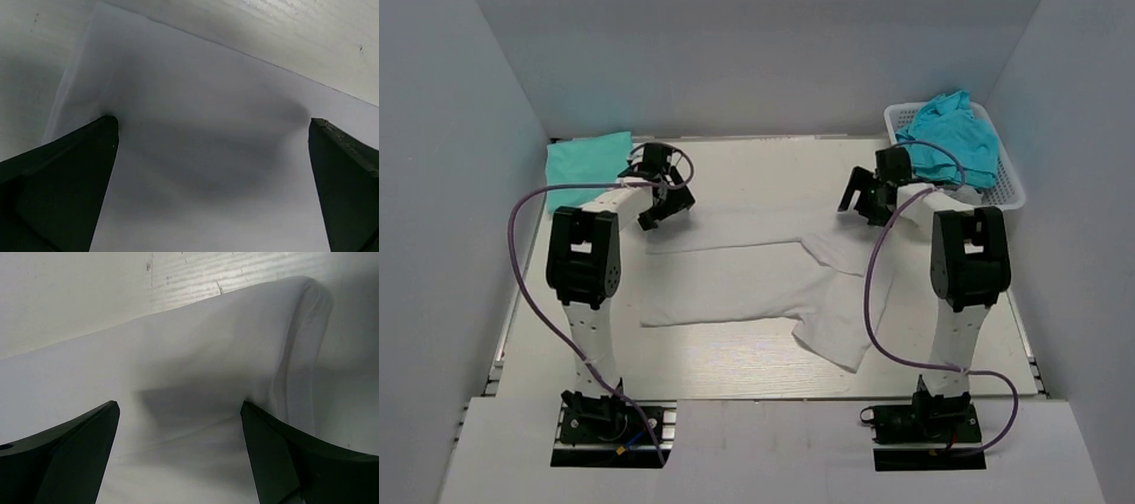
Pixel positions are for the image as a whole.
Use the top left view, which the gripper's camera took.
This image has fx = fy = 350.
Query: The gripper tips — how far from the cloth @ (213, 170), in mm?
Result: 32
